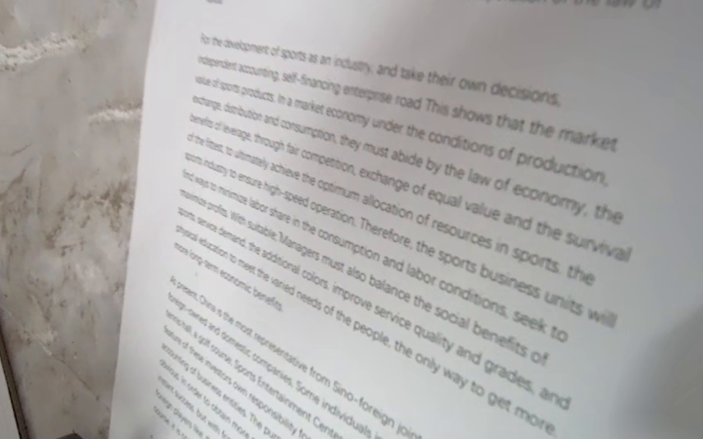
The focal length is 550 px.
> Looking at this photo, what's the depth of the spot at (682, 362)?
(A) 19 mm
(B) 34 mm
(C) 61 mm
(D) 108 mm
(D) 108 mm
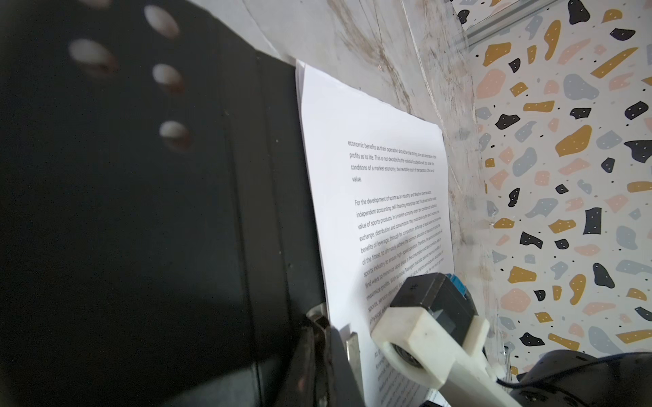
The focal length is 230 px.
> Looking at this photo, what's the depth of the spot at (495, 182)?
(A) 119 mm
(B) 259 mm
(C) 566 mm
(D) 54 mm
(C) 566 mm
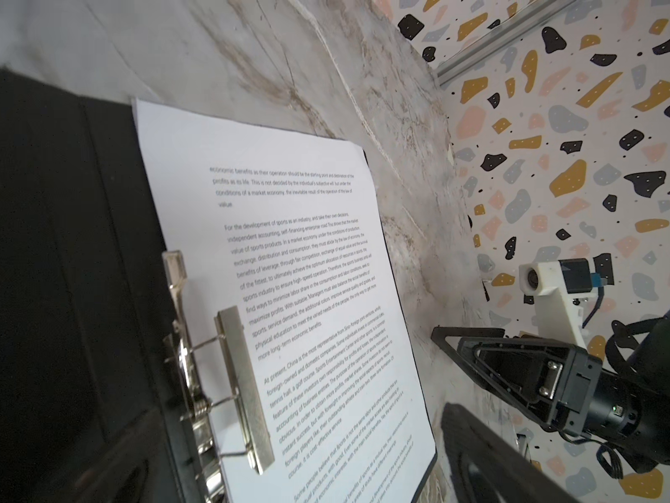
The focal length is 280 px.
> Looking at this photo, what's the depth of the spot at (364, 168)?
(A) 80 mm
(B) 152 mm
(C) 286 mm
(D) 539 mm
(C) 286 mm
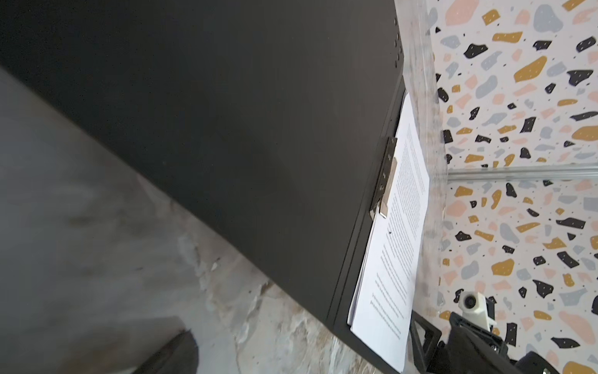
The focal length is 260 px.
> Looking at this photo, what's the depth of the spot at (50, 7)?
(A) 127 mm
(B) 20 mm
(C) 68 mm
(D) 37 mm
(C) 68 mm
